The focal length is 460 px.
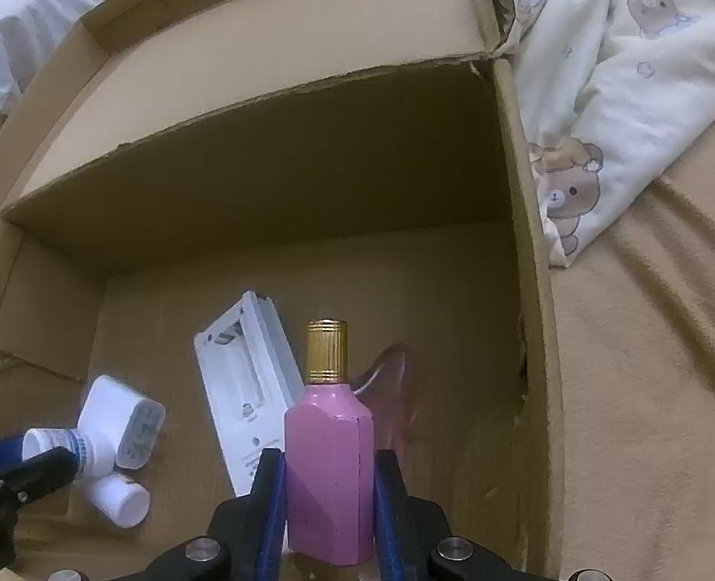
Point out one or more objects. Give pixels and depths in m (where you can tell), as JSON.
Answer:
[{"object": "white remote", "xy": [252, 397], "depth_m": 0.203}, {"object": "pink bottle", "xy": [330, 479], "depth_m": 0.104}, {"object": "cardboard box", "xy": [526, 293]}]

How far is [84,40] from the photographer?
0.927ft

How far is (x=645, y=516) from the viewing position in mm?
142

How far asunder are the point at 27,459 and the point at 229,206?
15.8 cm

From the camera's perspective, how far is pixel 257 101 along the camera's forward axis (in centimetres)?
15.8

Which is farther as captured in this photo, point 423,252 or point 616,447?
point 423,252

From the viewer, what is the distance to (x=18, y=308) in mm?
225

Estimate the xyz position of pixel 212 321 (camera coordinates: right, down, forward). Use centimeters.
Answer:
(-8.4, 1.7, 25.3)

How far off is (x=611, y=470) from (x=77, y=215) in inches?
11.64

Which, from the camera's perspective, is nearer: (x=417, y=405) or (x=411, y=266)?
(x=417, y=405)

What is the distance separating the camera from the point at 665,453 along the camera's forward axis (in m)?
0.151

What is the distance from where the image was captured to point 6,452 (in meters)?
0.166

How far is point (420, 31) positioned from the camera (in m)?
0.151

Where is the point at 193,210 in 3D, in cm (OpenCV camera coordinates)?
(-8.4, -4.3, 22.3)

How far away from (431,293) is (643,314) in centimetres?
10.4

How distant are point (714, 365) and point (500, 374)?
0.341 feet

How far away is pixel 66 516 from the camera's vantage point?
228 millimetres

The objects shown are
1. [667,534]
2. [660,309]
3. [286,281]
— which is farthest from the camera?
[286,281]
